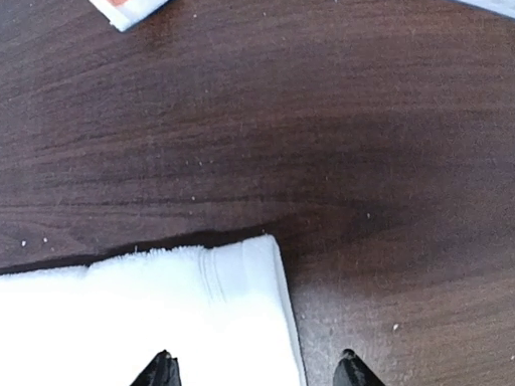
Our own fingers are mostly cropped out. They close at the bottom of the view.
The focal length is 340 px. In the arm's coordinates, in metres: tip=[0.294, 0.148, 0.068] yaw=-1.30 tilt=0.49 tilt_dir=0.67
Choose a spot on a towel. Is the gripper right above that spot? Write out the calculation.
Towel: pixel (39, 349)
Spot straight below the gripper: (277, 318)
Error right in the picture: about -0.157 m
Error up in the picture: about -0.048 m
Picture right, in the arm's axes = (cos(yaw), sin(yaw)) = (cos(-1.30), sin(-1.30)) = (0.267, -0.964)
Picture up, in the arm's axes = (-sin(yaw), cos(yaw)) = (0.964, 0.267)
Move = error right * picture right + error up * picture up = -0.157 * (0.267, -0.964) + (-0.048) * (0.964, 0.267) = (-0.088, 0.139) m
New position = tip + move = (0.294, 0.148) + (-0.088, 0.139) = (0.206, 0.287) m
Length of the move = sqrt((-0.088)^2 + 0.139^2) = 0.165 m
Lined up (within 0.02 m)? 0.165 >= 0.02, so no
